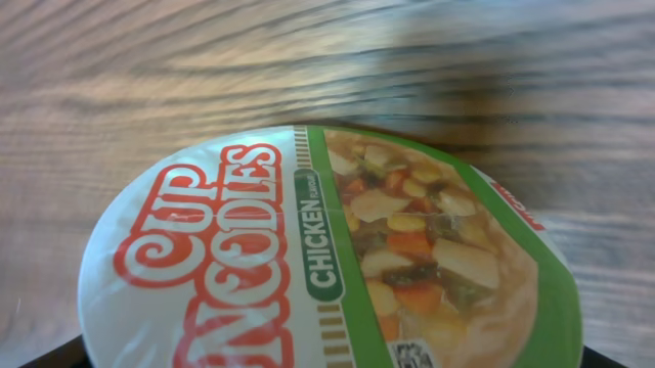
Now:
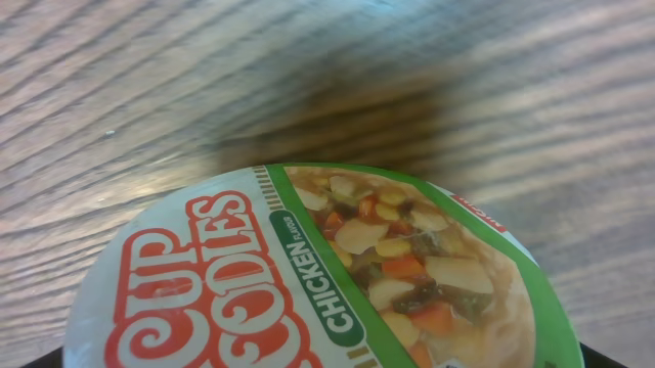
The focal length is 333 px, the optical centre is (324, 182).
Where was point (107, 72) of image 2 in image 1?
out of view
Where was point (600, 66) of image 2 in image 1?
out of view
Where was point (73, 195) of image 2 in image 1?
[296, 34]
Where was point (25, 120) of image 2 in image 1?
out of view
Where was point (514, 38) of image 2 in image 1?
out of view
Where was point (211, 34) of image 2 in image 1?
out of view
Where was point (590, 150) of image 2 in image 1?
out of view
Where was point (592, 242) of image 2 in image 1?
out of view
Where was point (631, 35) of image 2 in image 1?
out of view
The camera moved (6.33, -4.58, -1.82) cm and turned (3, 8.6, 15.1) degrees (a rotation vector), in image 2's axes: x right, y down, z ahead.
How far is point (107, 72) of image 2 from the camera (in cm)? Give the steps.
In image 1: out of view, so can't triangulate
Estimated depth ≈ 11.7 cm
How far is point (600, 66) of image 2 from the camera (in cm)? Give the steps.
In image 1: out of view, so can't triangulate
Estimated depth ≈ 10.0 cm
